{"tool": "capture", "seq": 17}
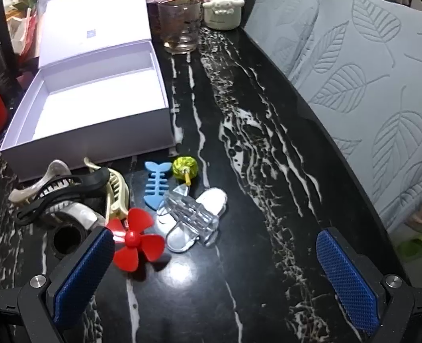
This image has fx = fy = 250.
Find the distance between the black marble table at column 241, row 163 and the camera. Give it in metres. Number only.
0.279
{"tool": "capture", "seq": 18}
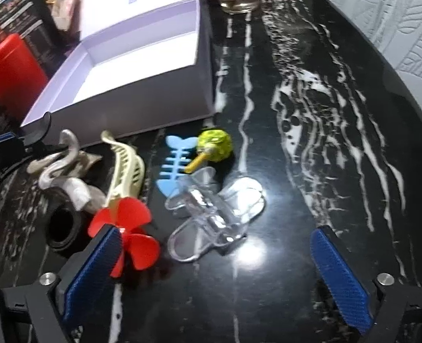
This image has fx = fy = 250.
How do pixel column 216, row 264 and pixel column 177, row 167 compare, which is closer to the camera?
pixel column 216, row 264
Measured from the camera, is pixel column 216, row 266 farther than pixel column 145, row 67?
no
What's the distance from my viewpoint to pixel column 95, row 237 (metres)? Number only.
0.096
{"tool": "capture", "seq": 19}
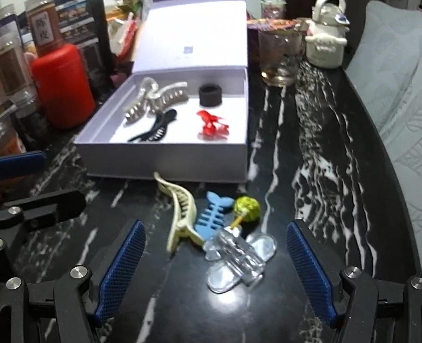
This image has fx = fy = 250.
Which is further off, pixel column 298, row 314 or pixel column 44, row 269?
pixel column 44, row 269
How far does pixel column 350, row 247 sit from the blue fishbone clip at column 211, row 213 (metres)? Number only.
0.150
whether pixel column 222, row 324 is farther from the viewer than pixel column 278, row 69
no
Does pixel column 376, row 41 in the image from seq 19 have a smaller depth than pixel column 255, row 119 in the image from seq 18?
no
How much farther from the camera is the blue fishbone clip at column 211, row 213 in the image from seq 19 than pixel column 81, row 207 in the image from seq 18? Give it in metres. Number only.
0.087
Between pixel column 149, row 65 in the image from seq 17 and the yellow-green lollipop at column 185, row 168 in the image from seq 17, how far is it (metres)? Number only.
0.275
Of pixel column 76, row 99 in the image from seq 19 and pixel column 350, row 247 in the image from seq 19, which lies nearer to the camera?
pixel column 350, row 247 in the image from seq 19
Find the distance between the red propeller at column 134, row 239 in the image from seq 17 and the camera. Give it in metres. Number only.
0.190
